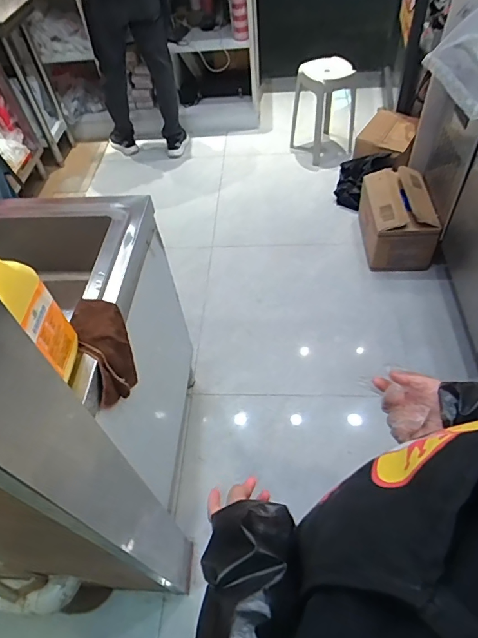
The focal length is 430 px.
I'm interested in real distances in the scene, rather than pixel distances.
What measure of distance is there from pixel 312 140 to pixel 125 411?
1.843 metres

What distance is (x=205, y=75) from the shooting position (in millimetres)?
2505

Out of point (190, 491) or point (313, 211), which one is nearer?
point (190, 491)

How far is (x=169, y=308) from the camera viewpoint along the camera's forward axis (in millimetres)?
1449

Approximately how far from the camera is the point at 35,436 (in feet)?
1.484

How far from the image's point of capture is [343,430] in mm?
1464

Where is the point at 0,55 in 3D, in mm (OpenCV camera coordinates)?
(-1160, -1286, 2072)

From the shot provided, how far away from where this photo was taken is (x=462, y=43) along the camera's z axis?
1.360 metres

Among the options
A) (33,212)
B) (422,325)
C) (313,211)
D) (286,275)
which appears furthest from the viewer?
(313,211)

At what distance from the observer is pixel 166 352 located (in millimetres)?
1511

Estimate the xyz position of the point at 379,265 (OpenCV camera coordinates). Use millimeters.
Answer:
(599, -229, 1809)

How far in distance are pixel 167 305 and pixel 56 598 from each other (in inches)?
33.64

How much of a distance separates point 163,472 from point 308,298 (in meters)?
0.901

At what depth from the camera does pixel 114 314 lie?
0.779 meters

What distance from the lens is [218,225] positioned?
6.887 ft

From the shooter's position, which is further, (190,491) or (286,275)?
(286,275)

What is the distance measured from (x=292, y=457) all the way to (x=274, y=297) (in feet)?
2.208

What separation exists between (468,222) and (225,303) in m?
0.972

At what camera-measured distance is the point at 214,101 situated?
103.31 inches

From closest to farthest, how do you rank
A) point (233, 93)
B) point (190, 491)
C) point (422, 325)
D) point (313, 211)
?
point (190, 491) < point (422, 325) < point (313, 211) < point (233, 93)

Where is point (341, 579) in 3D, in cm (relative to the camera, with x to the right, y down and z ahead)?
(6.1, 15.4, 25.2)

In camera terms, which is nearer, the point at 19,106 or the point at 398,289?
the point at 398,289

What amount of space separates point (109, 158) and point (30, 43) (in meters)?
0.679
